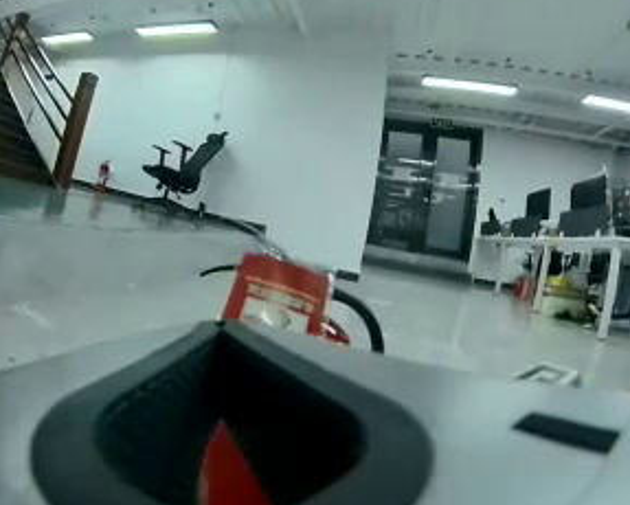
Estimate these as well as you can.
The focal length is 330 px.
Operator: Compute the depth of the chair at (187, 167) in camera coordinates.
A. 7.2ft
B. 10.3ft
C. 14.7ft
D. 21.0ft
Robot: B.
Operator: If you measured straight from the extinguisher at (282, 299) to the chair at (187, 167) with a ruler, what would you get?
A. 16.3ft
B. 10.6ft
C. 25.1ft
D. 38.7ft
Robot: B.
Operator: Which is at a greater distance from the camera, the extinguisher at (282, 299) or the spot at (435, 233)?
A. the spot at (435, 233)
B. the extinguisher at (282, 299)
Robot: A.
Operator: Range to the spot at (115, 249)?
A. 1.4ft
B. 0.8ft
C. 4.2ft
D. 2.4ft
Robot: C.
Operator: Please report the distance between the lens and the spot at (475, 34).
A. 10.7ft
B. 45.4ft
C. 93.4ft
D. 22.1ft
Robot: A.
Operator: camera to the spot at (464, 284) distance pls
A. 19.1ft
B. 8.9ft
Robot: A.
Operator: How far away from the viewer does the spot at (527, 148) sit?
A. 67.3ft
B. 129.7ft
C. 34.9ft
D. 18.1ft
Robot: D.
Operator: what depth is the spot at (148, 99) at
A. 6.2ft
B. 12.1ft
C. 3.2ft
Robot: B.
